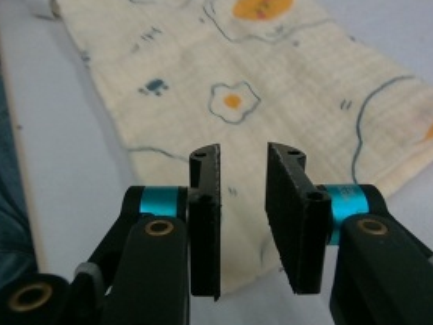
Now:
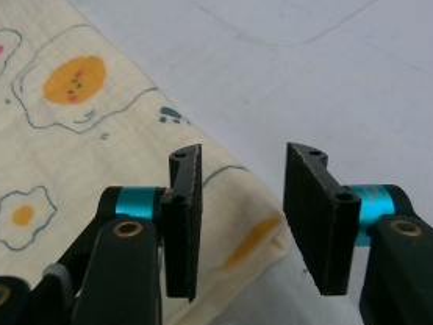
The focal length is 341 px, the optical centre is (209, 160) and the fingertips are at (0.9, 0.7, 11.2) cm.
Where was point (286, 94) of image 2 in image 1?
out of view
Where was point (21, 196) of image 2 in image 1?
[227, 88]
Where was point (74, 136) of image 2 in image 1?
[267, 46]
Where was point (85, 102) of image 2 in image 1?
[274, 19]
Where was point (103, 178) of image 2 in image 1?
[297, 77]
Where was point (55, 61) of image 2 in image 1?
out of view
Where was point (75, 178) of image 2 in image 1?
[273, 77]
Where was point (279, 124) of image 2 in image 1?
out of view
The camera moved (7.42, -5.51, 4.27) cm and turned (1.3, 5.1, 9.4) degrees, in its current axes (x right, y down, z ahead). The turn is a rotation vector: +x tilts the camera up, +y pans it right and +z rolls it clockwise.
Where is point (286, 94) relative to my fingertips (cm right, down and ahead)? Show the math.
In image 1: out of view, so can't triangulate
Depth by eye: about 16.2 cm
Right of the camera = (x - centre x) * depth / focal length = (286 - 209) * 16.2 / 341 = 3.7 cm
Down from the camera = (y - centre y) * depth / focal length = (94 - 160) * 16.2 / 341 = -3.1 cm
From the fingertips = (right, down, depth) - fingertips = (3.7, -3.1, 16.2) - (0.9, 0.7, 11.2) = (2.8, -3.8, 5.0) cm
Between the fingers? no
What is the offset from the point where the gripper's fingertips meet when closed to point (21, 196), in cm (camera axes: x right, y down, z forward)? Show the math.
In image 1: (227, 88)
Lens distortion: small
With the camera's turn undone = (227, 88) rotated by (-1.3, -5.1, -9.4) degrees = (185, 96)
Parallax in x = 185 - 21 = 164 px
Pixels from centre = 185 - 209 = -24 px
Depth = (focal length * move right - pixels from centre * move ahead) / parallax = (341 * 7.42 - (-24) * 4.27) / 164 = (2530.22 - (-102.48)) / 164 = 2632.7 / 164 = 16.1 cm
Right of the camera = (x - centre x) * depth / focal length = (21 - 209) * 16.1 / 341 = -8.9 cm
Down from the camera = (y - centre y) * depth / focal length = (196 - 160) * 16.1 / 341 = 1.7 cm
From the fingertips = (right, down, depth) - fingertips = (-8.9, 1.7, 16.1) - (0.9, 0.7, 11.2) = (-9.8, 1.0, 4.9) cm
Between the fingers? no
